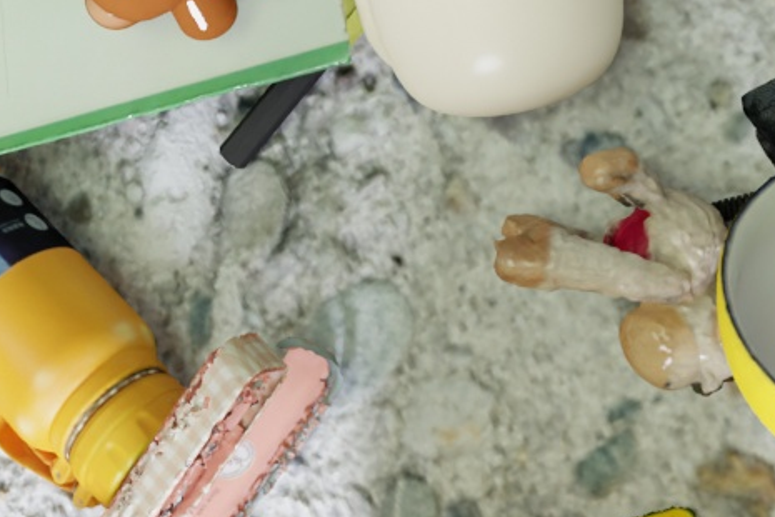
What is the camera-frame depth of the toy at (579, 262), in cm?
57.4
